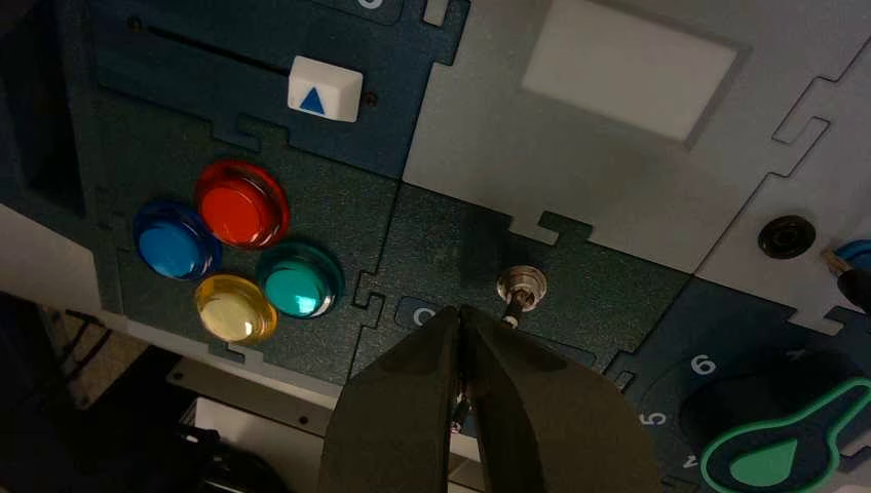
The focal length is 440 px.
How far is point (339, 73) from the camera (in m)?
0.123
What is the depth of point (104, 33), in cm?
13.0
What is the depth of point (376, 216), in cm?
14.7
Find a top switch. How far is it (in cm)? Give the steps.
Location: (325, 86)
Opposite edges: (289, 80), (359, 99)
Span in the image = √((359 − 289)² + (99 − 80)²) = 73 px
True span ≈ 2.0 cm
Distance = focal length × true span ÷ span in the image = 440 × 2.0 ÷ 73 = 12.1 cm
